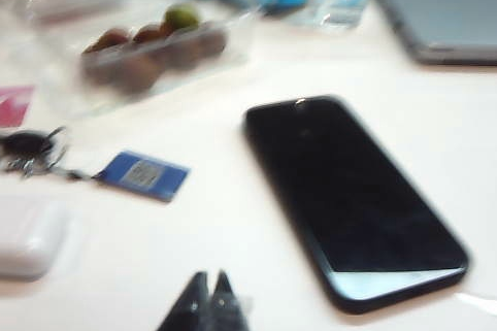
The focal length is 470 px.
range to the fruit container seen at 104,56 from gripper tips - 9.8 in
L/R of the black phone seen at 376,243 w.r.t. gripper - right
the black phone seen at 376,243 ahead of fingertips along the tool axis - 4.7 in
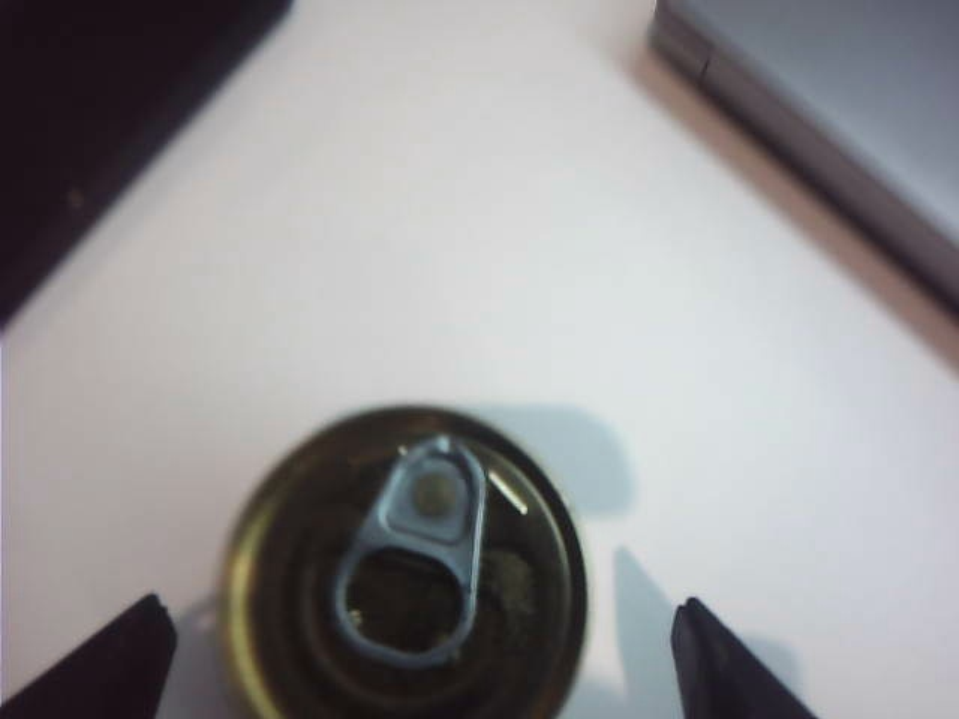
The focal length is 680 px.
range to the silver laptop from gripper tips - 6.8 in
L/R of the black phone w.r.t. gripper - left
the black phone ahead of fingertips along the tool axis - 6.2 in
